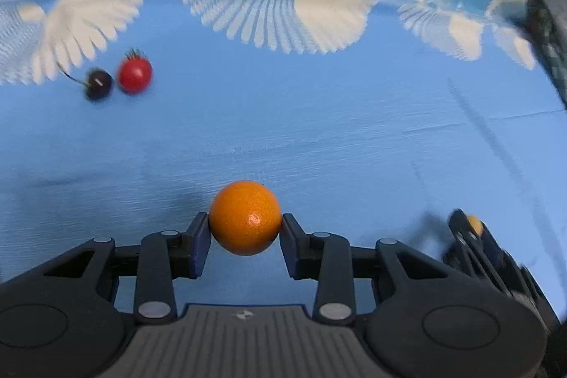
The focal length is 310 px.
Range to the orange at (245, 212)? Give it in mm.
133
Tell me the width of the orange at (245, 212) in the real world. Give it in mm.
34
